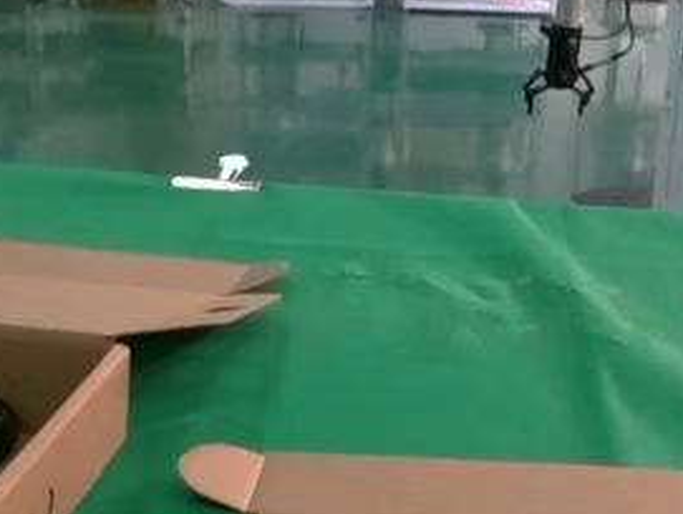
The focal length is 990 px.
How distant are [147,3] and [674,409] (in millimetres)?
4792

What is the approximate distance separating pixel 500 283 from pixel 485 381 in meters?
0.125

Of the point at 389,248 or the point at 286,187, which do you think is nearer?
the point at 389,248

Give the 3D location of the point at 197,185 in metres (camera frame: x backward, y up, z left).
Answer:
(-0.826, 0.059, 0.116)

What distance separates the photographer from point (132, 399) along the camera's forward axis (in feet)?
1.743

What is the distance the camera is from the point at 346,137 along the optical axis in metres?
3.322

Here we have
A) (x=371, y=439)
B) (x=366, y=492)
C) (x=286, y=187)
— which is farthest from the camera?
(x=286, y=187)

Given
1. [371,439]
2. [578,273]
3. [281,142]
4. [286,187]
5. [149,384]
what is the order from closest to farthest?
[371,439]
[149,384]
[578,273]
[286,187]
[281,142]

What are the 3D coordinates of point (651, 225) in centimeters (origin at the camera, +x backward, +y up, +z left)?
(-74.5, 2.4, -23.9)

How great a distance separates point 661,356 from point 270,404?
0.226m

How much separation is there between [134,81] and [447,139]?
129.9 centimetres

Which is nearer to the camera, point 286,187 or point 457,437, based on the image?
point 457,437

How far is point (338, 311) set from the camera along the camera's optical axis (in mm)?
621

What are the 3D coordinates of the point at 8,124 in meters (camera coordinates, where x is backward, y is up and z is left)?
(-3.394, 0.441, 1.101)

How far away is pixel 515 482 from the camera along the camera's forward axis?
45.1 centimetres

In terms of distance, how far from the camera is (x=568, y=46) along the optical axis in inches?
74.32

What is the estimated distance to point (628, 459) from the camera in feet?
1.536

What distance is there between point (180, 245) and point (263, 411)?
0.759 ft

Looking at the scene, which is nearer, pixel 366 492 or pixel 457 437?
pixel 366 492

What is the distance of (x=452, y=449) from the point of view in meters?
0.482

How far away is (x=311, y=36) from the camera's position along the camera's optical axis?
450.2 cm

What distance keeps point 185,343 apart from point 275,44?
3.899m

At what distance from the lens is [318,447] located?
1.592 ft
